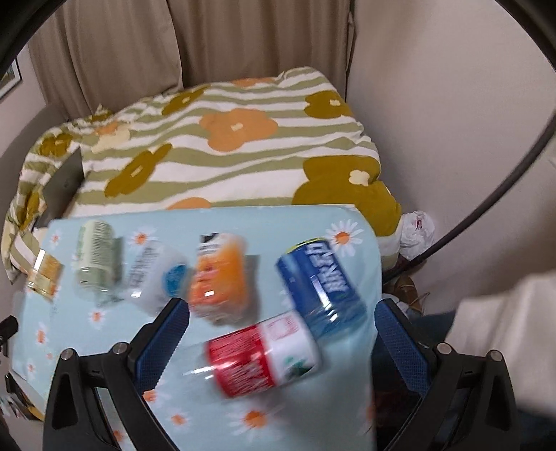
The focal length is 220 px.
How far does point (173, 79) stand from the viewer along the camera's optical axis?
1016 mm

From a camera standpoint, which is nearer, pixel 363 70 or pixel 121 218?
pixel 121 218

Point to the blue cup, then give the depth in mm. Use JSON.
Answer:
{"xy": [321, 277], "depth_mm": 190}

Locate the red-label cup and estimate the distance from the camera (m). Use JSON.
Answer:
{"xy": [262, 352], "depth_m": 0.155}

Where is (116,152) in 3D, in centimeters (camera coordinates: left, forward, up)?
(72.8, 76.4, 34.5)

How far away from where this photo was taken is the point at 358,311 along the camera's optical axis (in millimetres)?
176

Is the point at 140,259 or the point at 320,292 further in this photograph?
the point at 140,259

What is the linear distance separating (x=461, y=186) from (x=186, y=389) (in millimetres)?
683

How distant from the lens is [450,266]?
47.9 cm

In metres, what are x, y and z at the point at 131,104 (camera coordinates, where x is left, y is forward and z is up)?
(1.015, 1.118, 0.864)

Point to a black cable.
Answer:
(495, 195)

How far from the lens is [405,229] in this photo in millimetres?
597

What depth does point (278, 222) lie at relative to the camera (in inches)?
11.80

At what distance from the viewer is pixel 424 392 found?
50 millimetres

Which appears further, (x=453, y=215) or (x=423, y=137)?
(x=423, y=137)

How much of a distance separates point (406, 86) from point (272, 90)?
0.631 metres

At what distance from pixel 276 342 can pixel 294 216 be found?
18.1 cm

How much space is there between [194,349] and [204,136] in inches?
27.20

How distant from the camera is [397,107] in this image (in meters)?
0.657

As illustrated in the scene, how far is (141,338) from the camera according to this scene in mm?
69
